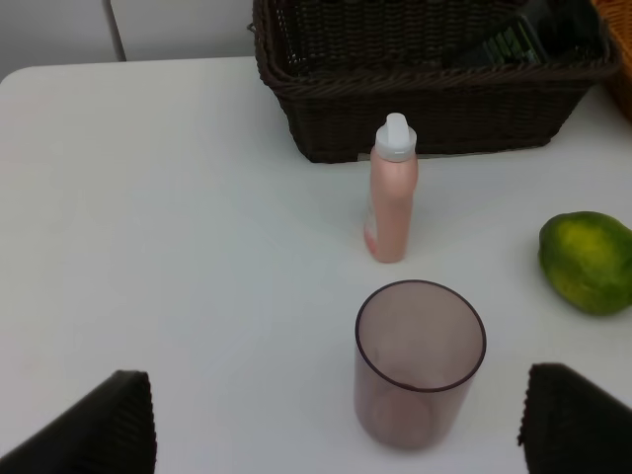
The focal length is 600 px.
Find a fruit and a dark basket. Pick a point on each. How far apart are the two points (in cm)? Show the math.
Fruit: pixel (585, 256), depth ≈ 41.2 cm
Dark basket: pixel (343, 63), depth ≈ 62.4 cm
Gap across the image ≈ 25.0 cm
Depth gap = 62.4 - 41.2 = 21.2 cm
Straight-line distance = √(gap across the image² + depth gap²) = √(25.0² + 21.2²) = 32.8 cm
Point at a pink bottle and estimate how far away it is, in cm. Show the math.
Pixel: (393, 158)
Edge pixels: (371, 186), (414, 190)
Span in pixels = √((414 - 371)² + (190 - 186)²) = 43 px
Real span ≈ 3.1 cm
Depth = focal length · real span / span in pixels = 600 · 3.1 / 43 = 43.3 cm
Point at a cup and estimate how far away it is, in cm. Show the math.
Pixel: (420, 335)
Edge pixels: (418, 448), (421, 281)
Span in pixels = √((421 - 418)² + (448 - 281)²) = 167 px
Real span ≈ 10.3 cm
Depth = focal length · real span / span in pixels = 600 · 10.3 / 167 = 37.0 cm
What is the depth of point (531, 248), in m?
0.482
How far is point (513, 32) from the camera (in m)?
0.486
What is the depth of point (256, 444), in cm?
37.7
